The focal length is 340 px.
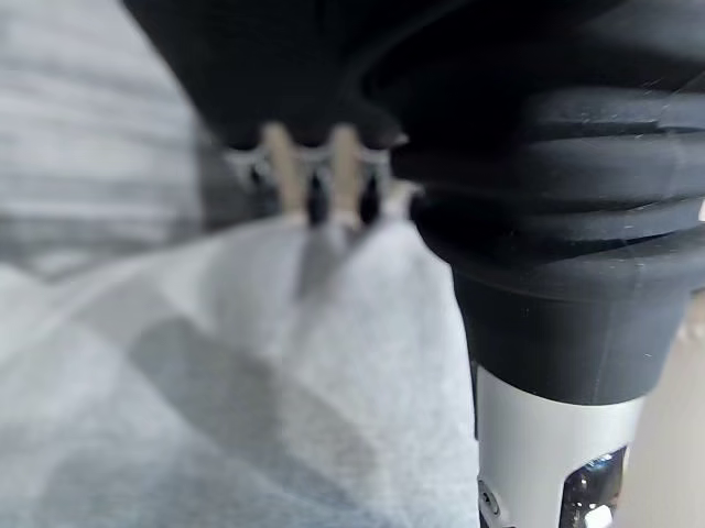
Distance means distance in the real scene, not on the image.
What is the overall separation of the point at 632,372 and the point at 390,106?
0.239 ft

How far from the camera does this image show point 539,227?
6.0 centimetres

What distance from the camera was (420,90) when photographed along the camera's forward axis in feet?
0.208

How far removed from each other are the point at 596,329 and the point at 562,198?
0.084 feet

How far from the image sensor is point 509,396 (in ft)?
0.263

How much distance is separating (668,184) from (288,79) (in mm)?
79

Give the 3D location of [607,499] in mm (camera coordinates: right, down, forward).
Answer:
(61, 54, 85)

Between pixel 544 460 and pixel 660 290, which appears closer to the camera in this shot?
pixel 660 290

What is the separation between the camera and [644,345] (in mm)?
67

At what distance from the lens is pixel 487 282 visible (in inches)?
2.62

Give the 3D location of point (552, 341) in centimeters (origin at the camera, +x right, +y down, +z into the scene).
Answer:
(3.8, 1.1, 6.8)

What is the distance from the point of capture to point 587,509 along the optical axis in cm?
8.5

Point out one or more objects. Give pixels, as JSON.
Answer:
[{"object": "cushion", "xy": [277, 385]}]

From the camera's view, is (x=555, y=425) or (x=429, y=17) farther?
(x=555, y=425)

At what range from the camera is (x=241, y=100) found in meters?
0.094

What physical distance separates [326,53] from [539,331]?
2.79 inches

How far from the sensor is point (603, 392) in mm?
70
